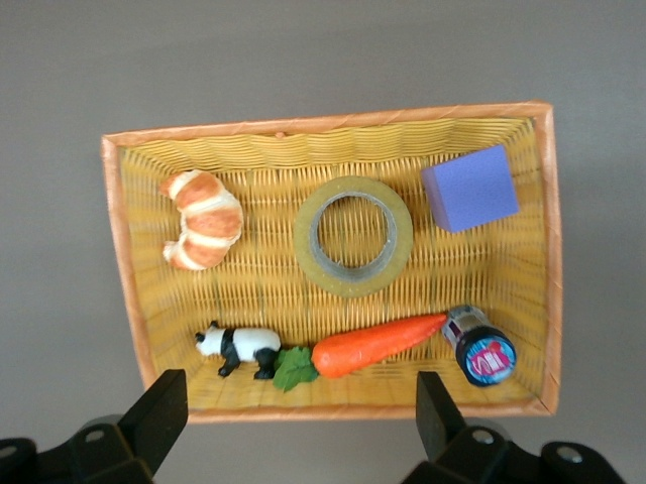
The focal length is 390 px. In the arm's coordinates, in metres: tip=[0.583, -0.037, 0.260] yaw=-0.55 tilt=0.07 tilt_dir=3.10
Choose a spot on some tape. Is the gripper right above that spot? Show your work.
Tape: at (344, 281)
Going straight down, the gripper lands at: (328, 286)
Gap right in the picture ≈ 0.015 m
Gap up in the picture ≈ 0.004 m
Picture right, in the arm's axes = (cos(yaw), sin(yaw)) = (cos(-0.55), sin(-0.55)) = (0.853, -0.523)
Picture up, in the arm's axes = (-sin(yaw), cos(yaw)) = (0.523, 0.853)
Move = gap right × picture right + gap up × picture up = 0.015 × (0.853, -0.523) + 0.004 × (0.523, 0.853) = (0.015, -0.004) m
New position = tip + move = (0.583, -0.037) + (0.015, -0.004) = (0.598, -0.041) m
Length of the move = √(0.015² + (-0.004)²) = 0.016 m
Lined up (within 0.02 m)? 0.016 < 0.02, so yes
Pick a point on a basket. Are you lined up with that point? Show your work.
Basket: at (499, 266)
Going straight down, the gripper lands at: (328, 286)
Gap right in the picture ≈ 0.172 m
Gap up in the picture ≈ 0.010 m
Picture right, in the arm's axes = (cos(yaw), sin(yaw)) = (cos(-0.55), sin(-0.55)) = (0.853, -0.523)
Picture up, in the arm's axes = (-sin(yaw), cos(yaw)) = (0.523, 0.853)
Move = gap right × picture right + gap up × picture up = 0.172 × (0.853, -0.523) + 0.010 × (0.523, 0.853) = (0.152, -0.081) m
New position = tip + move = (0.583, -0.037) + (0.152, -0.081) = (0.735, -0.118) m
Length of the move = √(0.152² + (-0.081)²) = 0.172 m
Lined up (within 0.02 m)? 0.172 ≥ 0.02, so no
